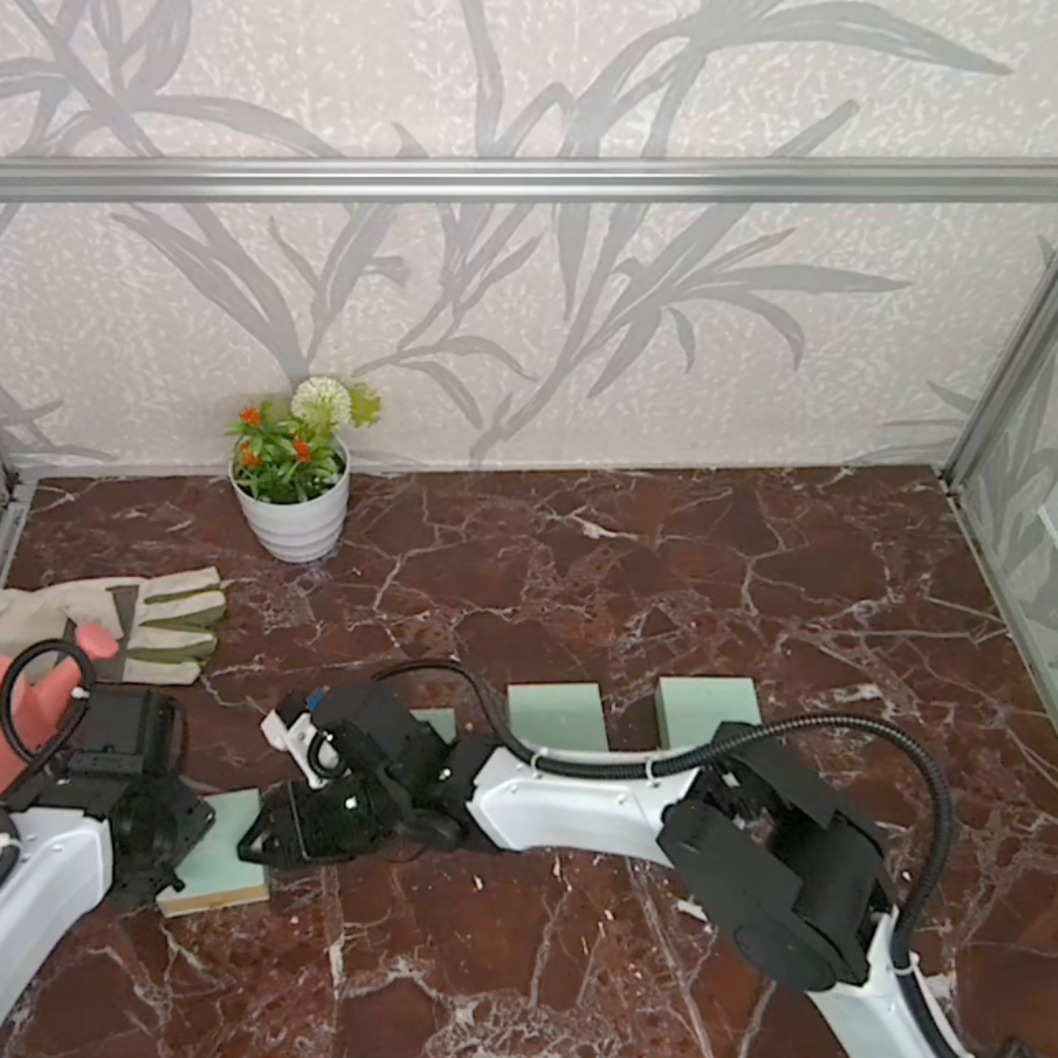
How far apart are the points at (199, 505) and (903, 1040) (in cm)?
90.5
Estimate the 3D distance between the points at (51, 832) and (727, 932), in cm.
39.2
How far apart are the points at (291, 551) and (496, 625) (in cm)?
24.4
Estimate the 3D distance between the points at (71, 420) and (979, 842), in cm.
107.3
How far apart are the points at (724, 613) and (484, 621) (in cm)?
26.2
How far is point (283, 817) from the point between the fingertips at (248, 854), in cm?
9.7
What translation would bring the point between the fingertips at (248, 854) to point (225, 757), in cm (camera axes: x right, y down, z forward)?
-4.5, -6.2, 11.6
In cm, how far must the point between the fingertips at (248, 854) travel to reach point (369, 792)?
16.0
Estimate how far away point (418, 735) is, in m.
0.762
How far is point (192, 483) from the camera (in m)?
1.233
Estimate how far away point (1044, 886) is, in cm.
90.7
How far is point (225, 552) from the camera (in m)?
1.158
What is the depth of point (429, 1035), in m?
0.829
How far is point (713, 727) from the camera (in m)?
0.973
